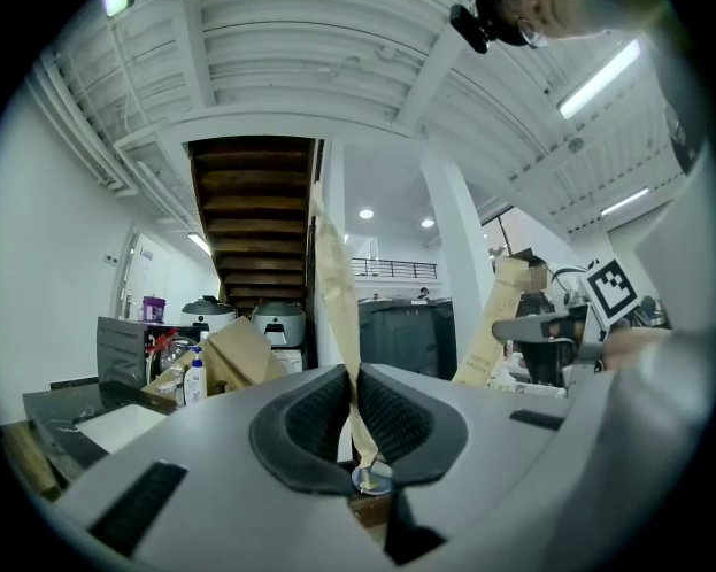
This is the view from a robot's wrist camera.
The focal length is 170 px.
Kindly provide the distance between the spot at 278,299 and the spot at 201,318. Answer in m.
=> 1.33 metres.
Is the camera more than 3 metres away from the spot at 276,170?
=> No.
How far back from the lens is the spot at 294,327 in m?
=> 1.54 metres.
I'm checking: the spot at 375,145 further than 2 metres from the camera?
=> No.
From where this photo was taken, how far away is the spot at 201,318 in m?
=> 1.18 metres.
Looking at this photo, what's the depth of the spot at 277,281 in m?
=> 2.29 metres.
